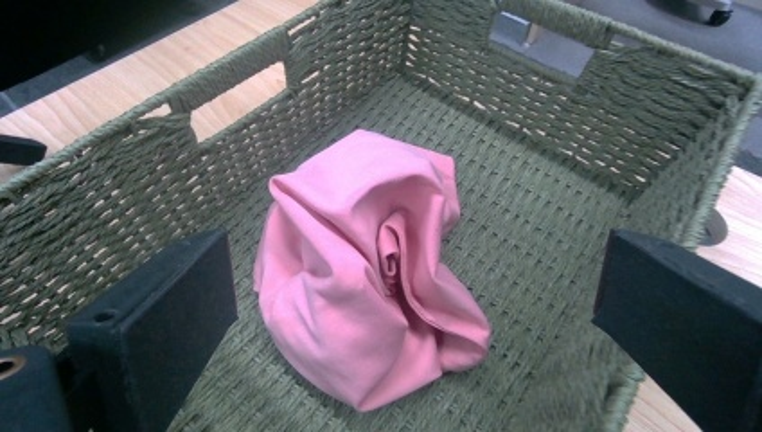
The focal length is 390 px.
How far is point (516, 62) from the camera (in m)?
0.32
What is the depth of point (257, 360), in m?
0.24
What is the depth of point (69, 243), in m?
0.22
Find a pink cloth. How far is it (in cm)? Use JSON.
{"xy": [376, 321], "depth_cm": 19.1}
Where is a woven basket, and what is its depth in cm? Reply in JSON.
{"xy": [592, 153], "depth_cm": 32.6}
